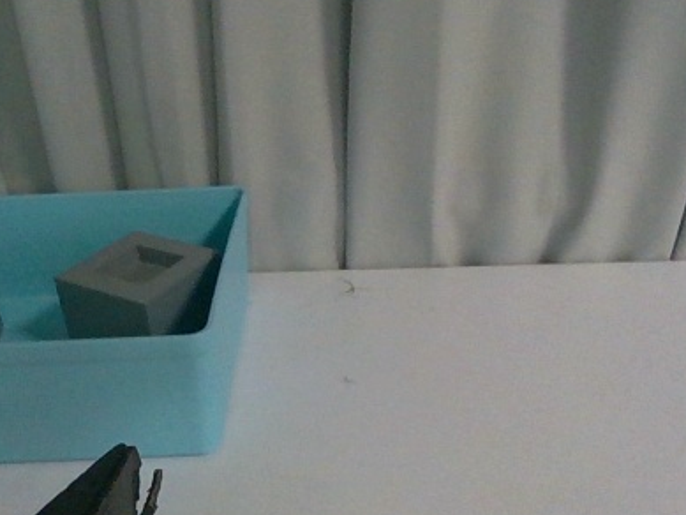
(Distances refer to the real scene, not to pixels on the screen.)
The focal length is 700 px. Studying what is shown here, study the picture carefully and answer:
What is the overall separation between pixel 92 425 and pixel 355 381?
0.195 meters

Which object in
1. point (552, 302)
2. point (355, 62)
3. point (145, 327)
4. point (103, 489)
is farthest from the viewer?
point (552, 302)

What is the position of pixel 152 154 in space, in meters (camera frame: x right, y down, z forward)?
(-0.170, -0.092, 0.630)

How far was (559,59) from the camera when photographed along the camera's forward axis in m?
0.598

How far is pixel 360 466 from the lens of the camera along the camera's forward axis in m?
0.459

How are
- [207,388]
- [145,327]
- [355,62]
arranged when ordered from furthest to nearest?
1. [355,62]
2. [145,327]
3. [207,388]

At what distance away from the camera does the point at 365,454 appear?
18.48 inches

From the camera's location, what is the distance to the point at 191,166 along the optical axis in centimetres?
63.6

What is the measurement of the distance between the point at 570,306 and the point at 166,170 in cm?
38.3

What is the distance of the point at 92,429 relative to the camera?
44.8 centimetres

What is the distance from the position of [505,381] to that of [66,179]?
0.421 meters

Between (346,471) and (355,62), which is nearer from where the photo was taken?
(346,471)

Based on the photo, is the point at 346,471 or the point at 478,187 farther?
the point at 478,187

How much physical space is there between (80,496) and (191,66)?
552mm

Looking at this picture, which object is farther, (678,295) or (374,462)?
(678,295)

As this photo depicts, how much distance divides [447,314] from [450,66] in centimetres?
21.1

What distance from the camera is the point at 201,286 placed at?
533 mm

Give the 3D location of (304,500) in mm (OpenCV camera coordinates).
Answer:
(-24, 153, 434)

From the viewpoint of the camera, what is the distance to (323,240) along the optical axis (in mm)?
686

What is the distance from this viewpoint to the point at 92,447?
458 mm

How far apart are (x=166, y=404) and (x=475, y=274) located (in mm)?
349

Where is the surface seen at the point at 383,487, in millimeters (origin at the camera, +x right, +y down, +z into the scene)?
(26, 148, 443)

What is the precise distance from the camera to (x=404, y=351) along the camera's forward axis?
57.1cm
